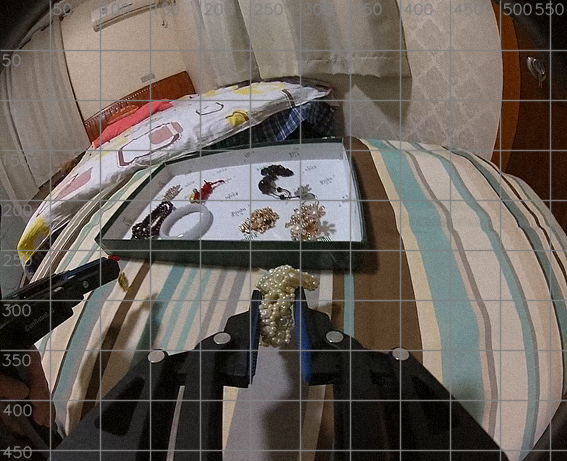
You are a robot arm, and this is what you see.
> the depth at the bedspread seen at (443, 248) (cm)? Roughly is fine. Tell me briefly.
About 16 cm from the camera.
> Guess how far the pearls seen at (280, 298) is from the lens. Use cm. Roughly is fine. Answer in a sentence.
It's about 11 cm away.
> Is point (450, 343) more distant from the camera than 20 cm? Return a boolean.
False
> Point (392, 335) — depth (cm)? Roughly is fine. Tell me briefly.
Depth: 13 cm.
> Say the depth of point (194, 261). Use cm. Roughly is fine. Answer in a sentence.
I'd say 21 cm.
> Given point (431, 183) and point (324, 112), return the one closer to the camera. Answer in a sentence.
Point (431, 183) is the nearer one.
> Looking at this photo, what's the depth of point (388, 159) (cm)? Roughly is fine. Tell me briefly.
Looks like 28 cm.
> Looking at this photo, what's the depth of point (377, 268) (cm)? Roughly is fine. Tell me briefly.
17 cm or so.
